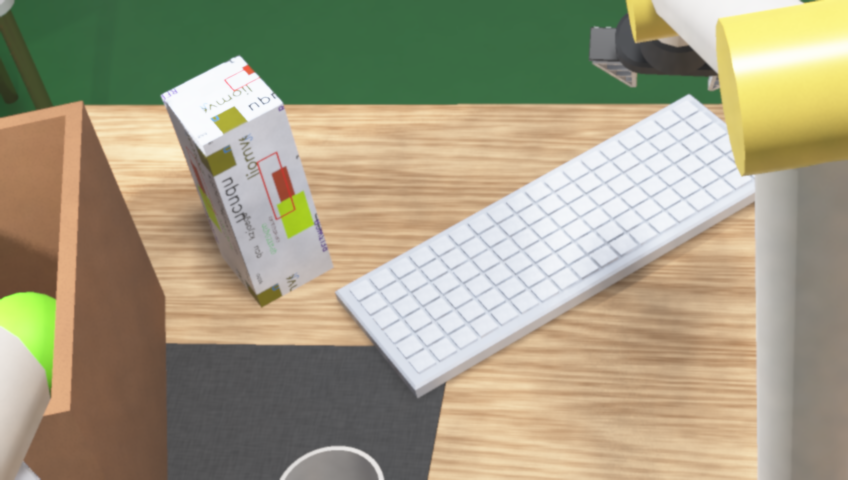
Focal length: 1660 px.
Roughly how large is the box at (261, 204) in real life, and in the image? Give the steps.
Physical size ≈ 19.9 cm
Endpoints: (211, 70), (293, 289)
Size in pixels = √((293 - 211)² + (289 - 70)²) = 234 px
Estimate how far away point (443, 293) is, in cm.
131.9
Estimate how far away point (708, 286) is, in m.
1.302
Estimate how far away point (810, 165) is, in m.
0.545
